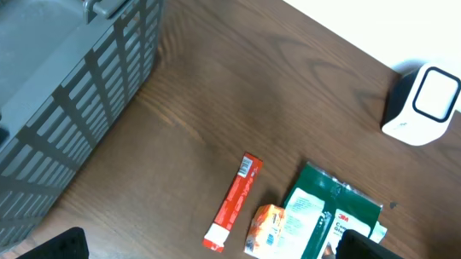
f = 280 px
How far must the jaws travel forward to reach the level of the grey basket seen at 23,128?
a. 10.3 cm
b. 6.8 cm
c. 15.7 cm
a. 10.3 cm
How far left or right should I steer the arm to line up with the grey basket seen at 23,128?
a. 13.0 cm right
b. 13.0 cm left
b. 13.0 cm left
